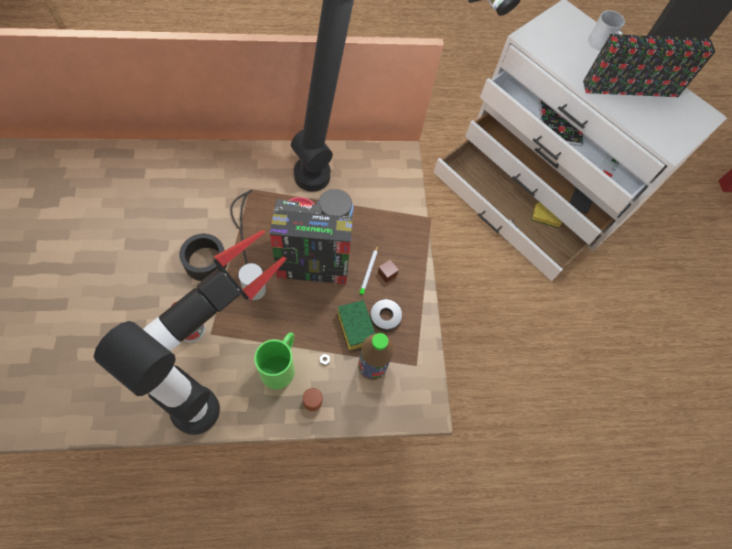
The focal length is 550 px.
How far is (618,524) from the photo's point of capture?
1739mm

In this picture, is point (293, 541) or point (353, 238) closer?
point (353, 238)

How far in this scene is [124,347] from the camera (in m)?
0.743

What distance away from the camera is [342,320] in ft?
3.962

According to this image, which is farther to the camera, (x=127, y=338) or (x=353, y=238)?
(x=353, y=238)

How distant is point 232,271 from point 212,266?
2.39 inches

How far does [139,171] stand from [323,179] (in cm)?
46.2

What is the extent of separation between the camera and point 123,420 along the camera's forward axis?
3.674ft

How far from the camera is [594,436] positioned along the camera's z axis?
1.851 metres

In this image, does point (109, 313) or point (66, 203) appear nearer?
point (109, 313)

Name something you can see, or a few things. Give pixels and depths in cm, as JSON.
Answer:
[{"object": "box", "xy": [311, 245], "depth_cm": 112.3}, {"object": "mug", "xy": [275, 362], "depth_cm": 119.0}]

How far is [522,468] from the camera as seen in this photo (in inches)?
70.50

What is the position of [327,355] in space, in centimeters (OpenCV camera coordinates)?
(-8.5, 17.7, 119.9)

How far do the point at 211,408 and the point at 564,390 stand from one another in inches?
50.85

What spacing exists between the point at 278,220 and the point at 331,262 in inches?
6.02

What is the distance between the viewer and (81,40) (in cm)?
117.3

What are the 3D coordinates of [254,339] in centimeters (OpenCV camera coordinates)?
(-24.5, 14.4, 121.2)

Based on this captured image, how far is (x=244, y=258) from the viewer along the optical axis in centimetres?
128.9
